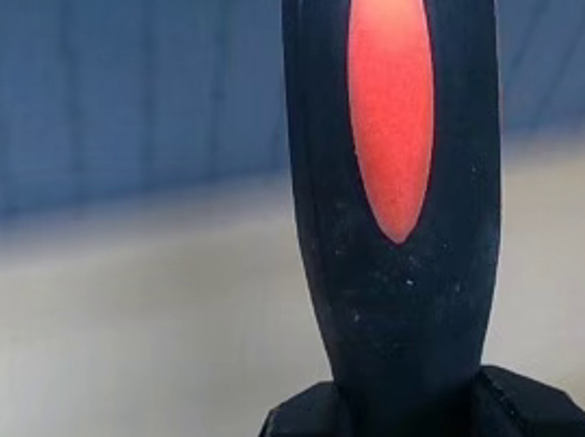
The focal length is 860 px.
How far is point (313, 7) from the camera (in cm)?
9.0
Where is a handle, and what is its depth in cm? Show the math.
Pixel: (393, 176)
Edges: (295, 200), (498, 192)
Apparent span = √((498 - 295)² + (200 - 192)²) = 203 px
Physical span ≈ 2.2 cm
Distance = focal length × physical span / apparent span = 860 × 2.2 / 203 = 9.3 cm
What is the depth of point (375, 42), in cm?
8.8
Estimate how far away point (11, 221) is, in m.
0.314
